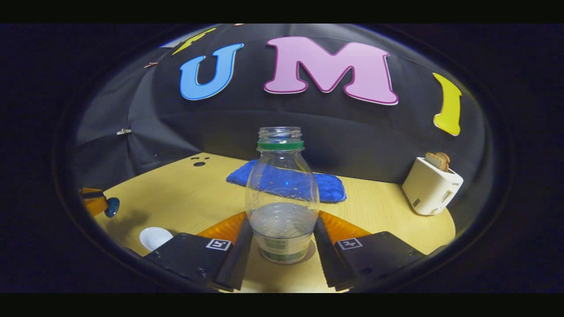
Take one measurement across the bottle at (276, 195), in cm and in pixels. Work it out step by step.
True span ~ 5.6 cm
Opposite edges: (246, 195), (318, 195)
Span in the image = 318 - 246 = 72 px
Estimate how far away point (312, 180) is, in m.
0.11
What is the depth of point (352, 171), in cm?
46.9
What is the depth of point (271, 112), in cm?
44.7
